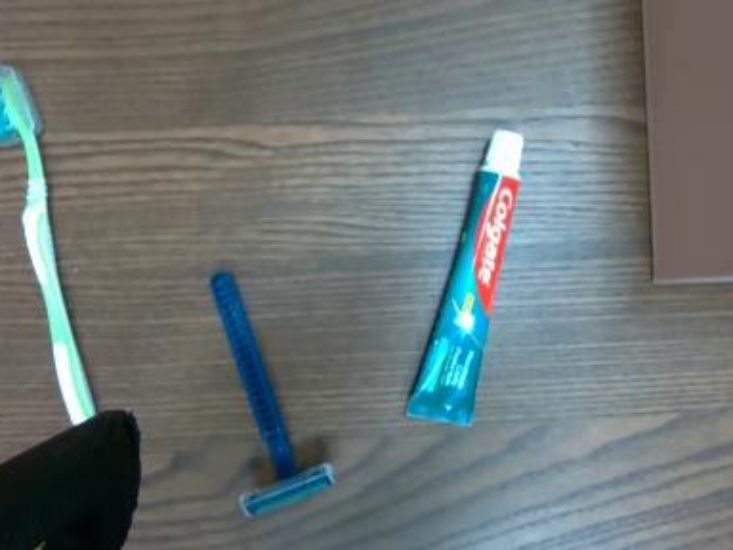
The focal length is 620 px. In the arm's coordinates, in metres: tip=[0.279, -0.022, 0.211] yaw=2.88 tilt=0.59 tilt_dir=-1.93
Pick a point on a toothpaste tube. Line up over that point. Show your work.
Toothpaste tube: at (441, 396)
Spot straight below the gripper: (413, 348)
Offset right in the image ~ 0.014 m
Offset up in the image ~ -0.021 m
Image right, in the arm's axes = (cos(yaw), sin(yaw)) = (cos(2.88), sin(2.88)) = (-0.966, 0.259)
Image up, in the arm's axes = (-sin(yaw), cos(yaw)) = (-0.259, -0.966)
Move = offset right * image right + offset up * image up = 0.014 * (-0.966, 0.259) + (-0.021) * (-0.259, -0.966) = (-0.008, 0.024) m
Goal = tip + move = (0.279, -0.022) + (-0.008, 0.024) = (0.271, 0.002) m
Length of the move = sqrt((-0.008)**2 + 0.024**2) = 0.025 m
Lined up before moving (within 0.02 m)? 0.025 >= 0.02, so no
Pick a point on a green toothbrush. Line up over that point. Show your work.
Green toothbrush: at (6, 113)
Spot straight below the gripper: (413, 348)
Offset right in the image ~ -0.202 m
Offset up in the image ~ 0.112 m
Image right, in the arm's axes = (cos(yaw), sin(yaw)) = (cos(2.88), sin(2.88)) = (-0.966, 0.259)
Image up, in the arm's axes = (-sin(yaw), cos(yaw)) = (-0.259, -0.966)
Move = offset right * image right + offset up * image up = -0.202 * (-0.966, 0.259) + 0.112 * (-0.259, -0.966) = (0.166, -0.161) m
Goal = tip + move = (0.279, -0.022) + (0.166, -0.161) = (0.445, -0.183) m
Length of the move = sqrt(0.166**2 + (-0.161)**2) = 0.231 m
Lined up before moving (within 0.02 m)? 0.231 >= 0.02, so no
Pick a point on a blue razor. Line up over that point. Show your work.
Blue razor: at (298, 486)
Spot straight below the gripper: (413, 348)
Offset right in the image ~ -0.052 m
Offset up in the image ~ -0.062 m
Image right, in the arm's axes = (cos(yaw), sin(yaw)) = (cos(2.88), sin(2.88)) = (-0.966, 0.259)
Image up, in the arm's axes = (-sin(yaw), cos(yaw)) = (-0.259, -0.966)
Move = offset right * image right + offset up * image up = -0.052 * (-0.966, 0.259) + (-0.062) * (-0.259, -0.966) = (0.066, 0.046) m
Goal = tip + move = (0.279, -0.022) + (0.066, 0.046) = (0.345, 0.024) m
Length of the move = sqrt(0.066**2 + 0.046**2) = 0.080 m
Lined up before moving (within 0.02 m)? 0.080 >= 0.02, so no
